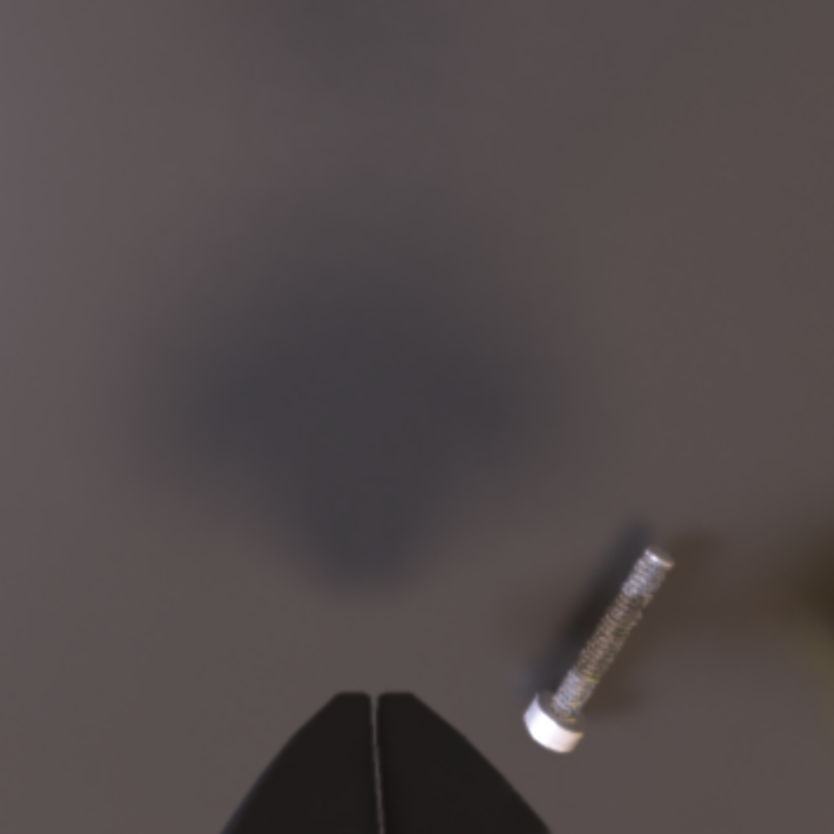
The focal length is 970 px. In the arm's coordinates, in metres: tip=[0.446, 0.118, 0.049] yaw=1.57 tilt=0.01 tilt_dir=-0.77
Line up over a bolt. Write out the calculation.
Bolt: at (562, 705)
Spot straight below the gripper: (368, 635)
Offset right in the image ≈ 0.032 m
Offset up in the image ≈ -0.009 m
Image right, in the arm's axes = (cos(yaw), sin(yaw)) = (cos(1.57), sin(1.57)) = (0.001, 1.000)
Image up, in the arm's axes = (-sin(yaw), cos(yaw)) = (-1.000, 0.001)
Move = offset right × image right + offset up × image up = 0.032 × (0.001, 1.000) + (-0.009) × (-1.000, 0.001) = (0.009, 0.032) m
Target = tip + move = (0.446, 0.118) + (0.009, 0.032) = (0.455, 0.150) m
Length of the move = √(0.009² + 0.032²) = 0.033 m
Lined up before the move (within 0.02 m)? 0.033 ≥ 0.02, so no
